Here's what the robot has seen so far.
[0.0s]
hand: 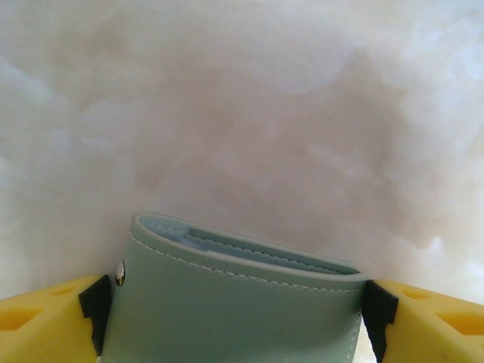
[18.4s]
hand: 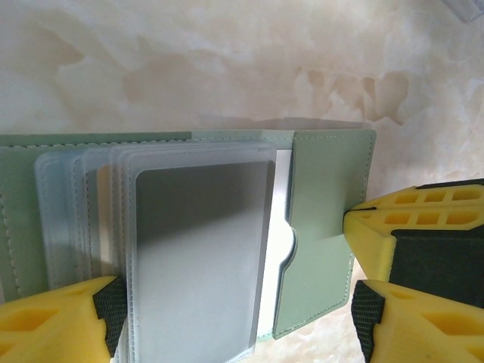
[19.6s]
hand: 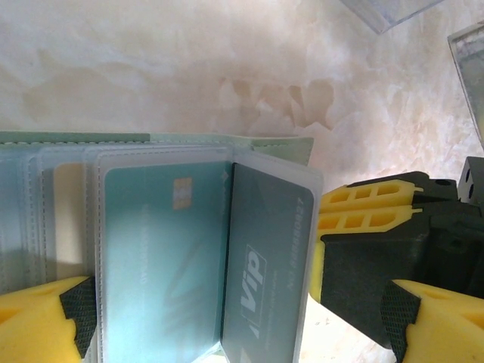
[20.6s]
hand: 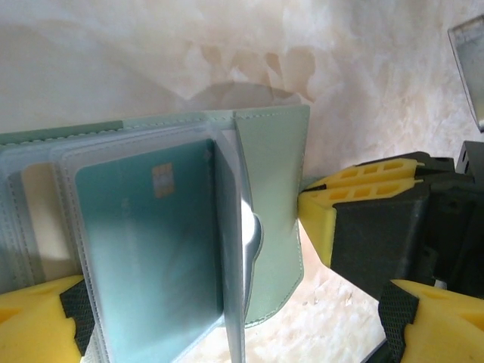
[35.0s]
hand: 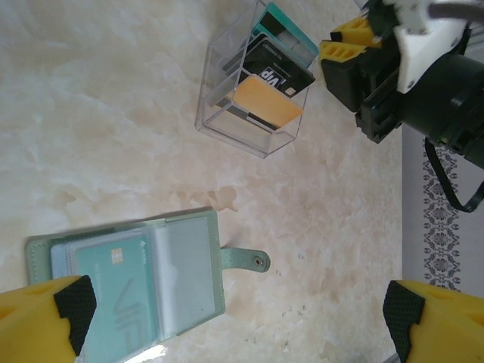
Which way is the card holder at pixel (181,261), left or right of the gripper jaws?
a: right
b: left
b

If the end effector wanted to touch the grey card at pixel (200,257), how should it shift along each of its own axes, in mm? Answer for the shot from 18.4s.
left: 13mm, up: 6mm and forward: 10mm

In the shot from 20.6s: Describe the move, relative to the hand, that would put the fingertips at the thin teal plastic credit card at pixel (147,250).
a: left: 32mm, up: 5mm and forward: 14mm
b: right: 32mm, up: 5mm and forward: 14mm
a

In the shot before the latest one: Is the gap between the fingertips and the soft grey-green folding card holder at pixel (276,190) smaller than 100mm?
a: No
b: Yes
b

